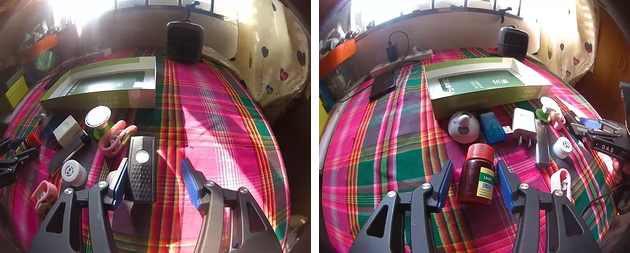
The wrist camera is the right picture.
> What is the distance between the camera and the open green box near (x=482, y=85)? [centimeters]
22.4 centimetres.
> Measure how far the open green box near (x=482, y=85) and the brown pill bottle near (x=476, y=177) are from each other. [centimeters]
18.5 centimetres.
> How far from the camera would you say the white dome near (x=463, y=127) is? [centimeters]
13.6 centimetres.
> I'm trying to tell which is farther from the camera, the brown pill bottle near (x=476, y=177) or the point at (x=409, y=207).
The brown pill bottle near (x=476, y=177).
